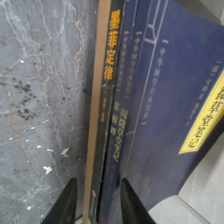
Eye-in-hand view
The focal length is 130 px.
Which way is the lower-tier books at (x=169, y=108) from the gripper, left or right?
right
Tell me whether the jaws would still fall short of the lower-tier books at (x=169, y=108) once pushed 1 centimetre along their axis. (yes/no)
Yes
